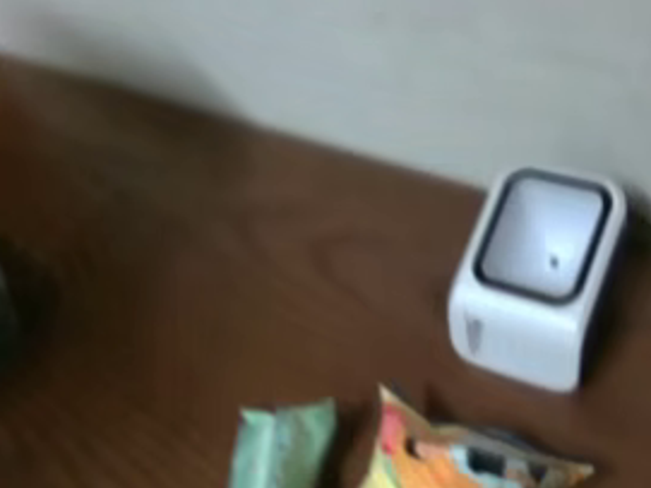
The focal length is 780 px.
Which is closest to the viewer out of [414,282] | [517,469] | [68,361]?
[517,469]

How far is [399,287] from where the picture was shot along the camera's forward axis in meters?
0.57

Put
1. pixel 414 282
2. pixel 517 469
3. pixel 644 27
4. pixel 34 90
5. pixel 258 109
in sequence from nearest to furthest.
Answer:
pixel 517 469
pixel 644 27
pixel 414 282
pixel 258 109
pixel 34 90

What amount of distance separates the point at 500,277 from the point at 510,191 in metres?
0.06

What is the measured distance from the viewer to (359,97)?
0.63 meters

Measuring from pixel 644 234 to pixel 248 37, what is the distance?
35.4 cm

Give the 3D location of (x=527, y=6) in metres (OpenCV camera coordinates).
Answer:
(0.121, -0.142, 0.461)

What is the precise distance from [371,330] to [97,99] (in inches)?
17.86

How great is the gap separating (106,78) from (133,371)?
0.40 metres

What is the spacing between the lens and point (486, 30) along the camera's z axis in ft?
1.62

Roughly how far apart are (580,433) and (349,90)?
323 mm

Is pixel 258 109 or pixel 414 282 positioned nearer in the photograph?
pixel 414 282

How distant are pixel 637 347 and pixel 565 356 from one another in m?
0.07

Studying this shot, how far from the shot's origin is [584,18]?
0.44 m

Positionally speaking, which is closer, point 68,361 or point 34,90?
point 68,361

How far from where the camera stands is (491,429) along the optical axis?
0.47m

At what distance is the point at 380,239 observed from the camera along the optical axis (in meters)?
0.61

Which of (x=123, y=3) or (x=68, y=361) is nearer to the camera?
(x=68, y=361)

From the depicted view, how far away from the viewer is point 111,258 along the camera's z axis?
2.245 feet

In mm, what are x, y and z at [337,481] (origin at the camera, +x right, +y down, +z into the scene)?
(9, 149, 484)

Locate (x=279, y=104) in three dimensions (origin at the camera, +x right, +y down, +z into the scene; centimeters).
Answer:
(-3.7, -12.2, 70.6)

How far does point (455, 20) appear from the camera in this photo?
506 mm

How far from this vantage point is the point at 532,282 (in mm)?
461
